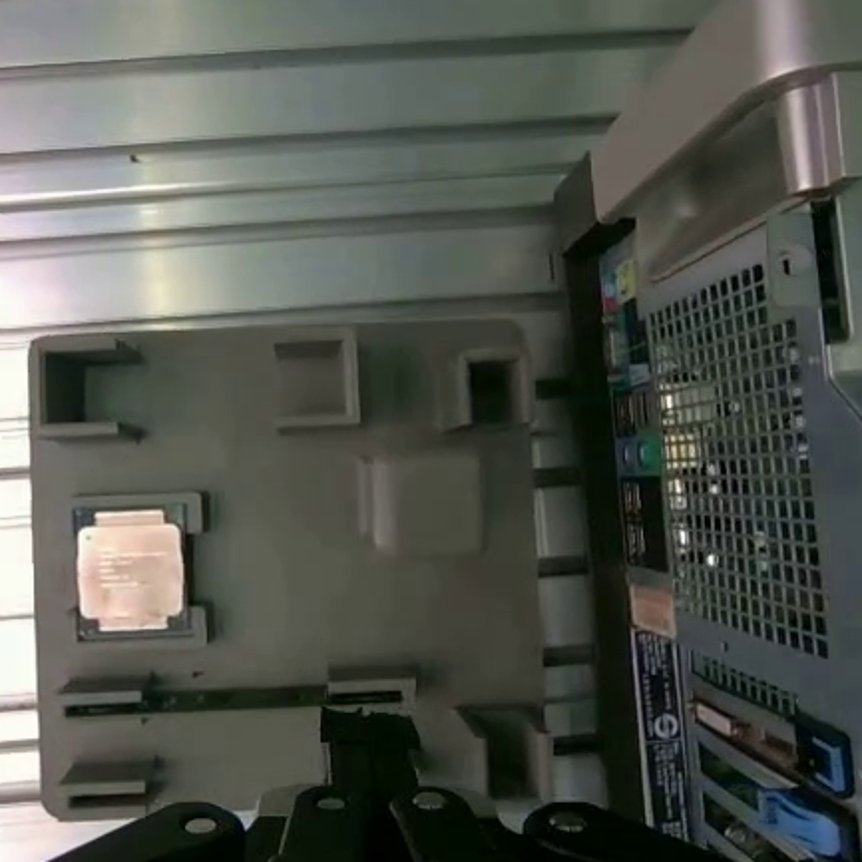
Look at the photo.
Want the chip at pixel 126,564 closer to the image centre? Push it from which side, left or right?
left
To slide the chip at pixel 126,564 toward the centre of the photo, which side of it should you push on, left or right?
left
